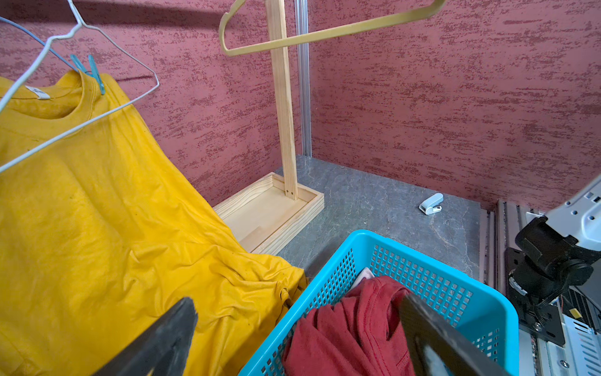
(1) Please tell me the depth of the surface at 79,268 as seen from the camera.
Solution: 26.7 cm
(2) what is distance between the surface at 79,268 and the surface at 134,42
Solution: 40.9 cm
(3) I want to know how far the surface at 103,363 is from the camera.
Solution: 29.3 cm
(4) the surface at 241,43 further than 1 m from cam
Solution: no
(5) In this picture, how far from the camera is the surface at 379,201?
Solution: 70.0 cm
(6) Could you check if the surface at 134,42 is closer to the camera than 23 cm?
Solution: no
